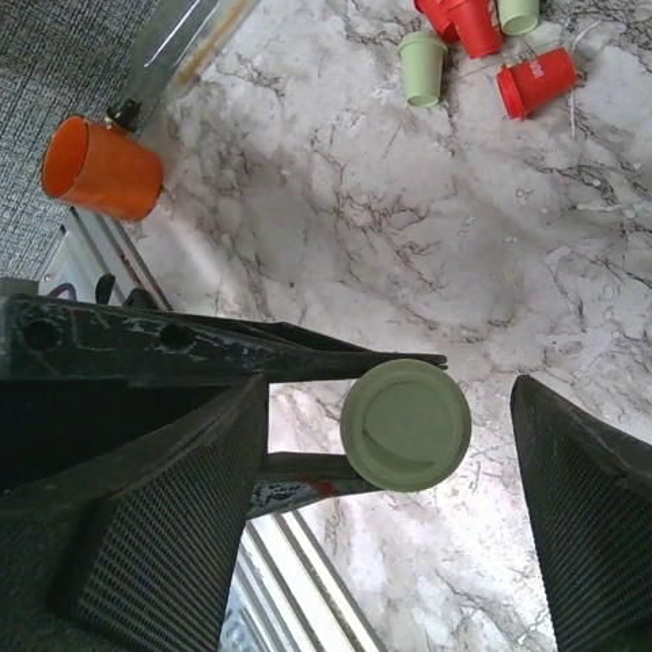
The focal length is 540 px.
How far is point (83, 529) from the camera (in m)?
0.061
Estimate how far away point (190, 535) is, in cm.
9.3
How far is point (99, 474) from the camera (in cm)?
8.1
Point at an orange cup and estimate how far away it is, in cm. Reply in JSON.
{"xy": [97, 170], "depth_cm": 50.8}
